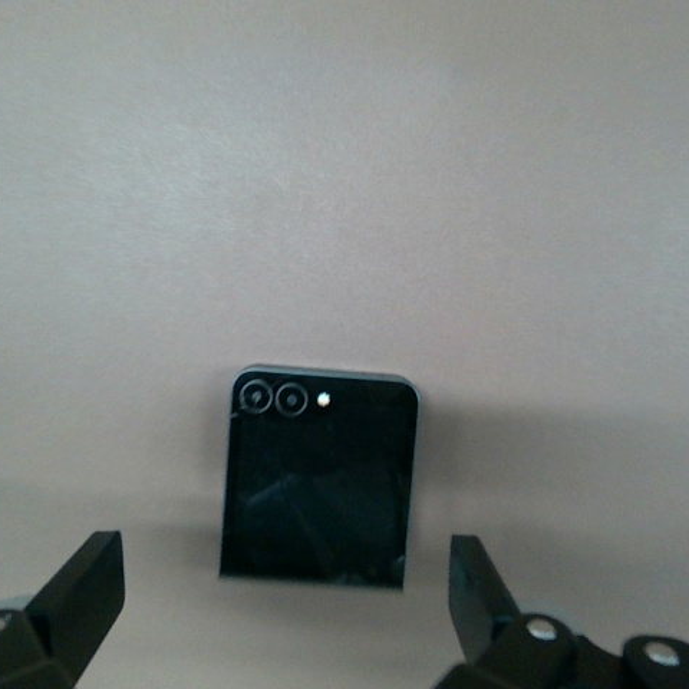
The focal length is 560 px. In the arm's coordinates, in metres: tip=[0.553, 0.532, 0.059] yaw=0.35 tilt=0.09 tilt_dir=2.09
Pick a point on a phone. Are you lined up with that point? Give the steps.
Phone: at (319, 472)
Spot straight below the gripper: (301, 494)
Error right in the picture ~ 0.007 m
Error up in the picture ~ 0.009 m
Picture right, in the arm's axes = (cos(yaw), sin(yaw)) = (cos(0.35), sin(0.35)) = (0.939, 0.343)
Picture up, in the arm's axes = (-sin(yaw), cos(yaw)) = (-0.343, 0.939)
Move = error right * picture right + error up * picture up = 0.007 * (0.939, 0.343) + 0.009 * (-0.343, 0.939) = (0.003, 0.011) m
New position = tip + move = (0.553, 0.532) + (0.003, 0.011) = (0.556, 0.543) m
Distance to move = sqrt(0.003**2 + 0.011**2) = 0.011 m
Lined up (within 0.02 m)? 0.011 < 0.02, so yes
